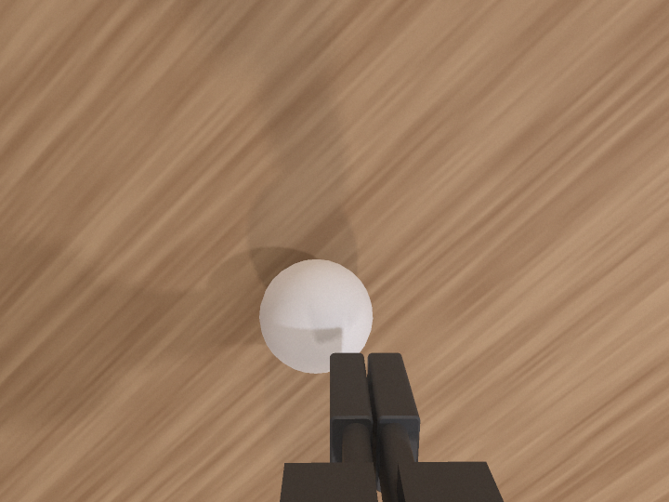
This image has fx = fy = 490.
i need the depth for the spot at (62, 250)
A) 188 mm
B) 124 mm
A

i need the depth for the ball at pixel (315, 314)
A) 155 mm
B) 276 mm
A

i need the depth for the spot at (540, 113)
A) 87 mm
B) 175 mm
B

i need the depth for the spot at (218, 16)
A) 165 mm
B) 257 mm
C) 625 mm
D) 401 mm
A

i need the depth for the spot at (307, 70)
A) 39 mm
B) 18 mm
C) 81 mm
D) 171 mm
D

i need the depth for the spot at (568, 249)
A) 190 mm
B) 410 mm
A

